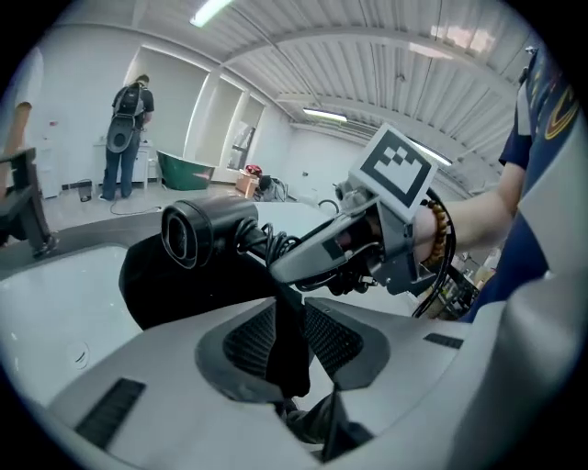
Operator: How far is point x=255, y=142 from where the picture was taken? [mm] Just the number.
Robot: 3748
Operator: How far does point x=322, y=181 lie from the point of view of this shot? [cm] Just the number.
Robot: 446.5
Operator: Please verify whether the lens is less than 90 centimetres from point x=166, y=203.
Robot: Nope
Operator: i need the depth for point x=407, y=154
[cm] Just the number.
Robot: 8.6
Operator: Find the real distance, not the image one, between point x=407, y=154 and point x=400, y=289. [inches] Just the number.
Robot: 5.4
